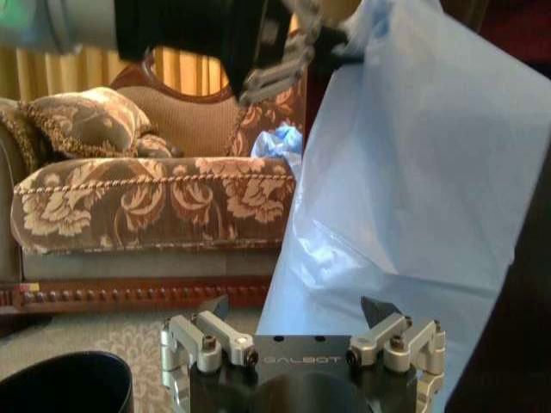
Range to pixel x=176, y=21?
About 191mm
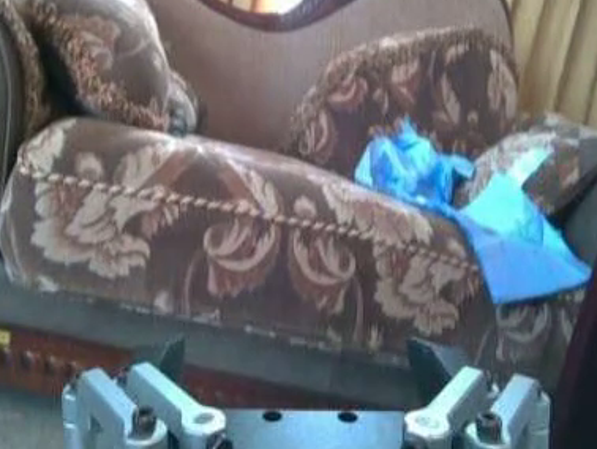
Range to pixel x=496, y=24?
About 2003mm
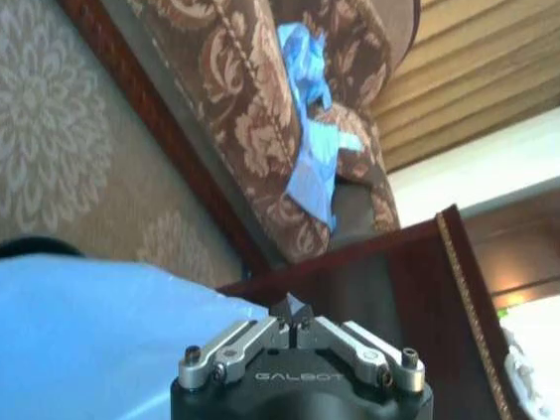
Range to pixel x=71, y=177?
About 762mm
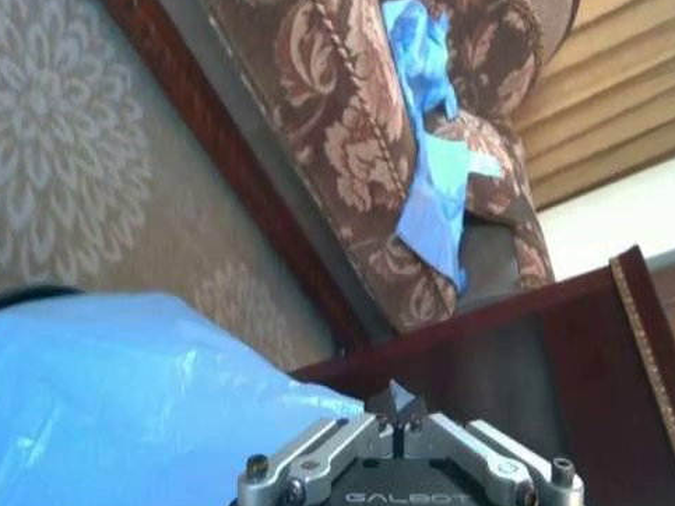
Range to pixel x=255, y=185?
About 1036mm
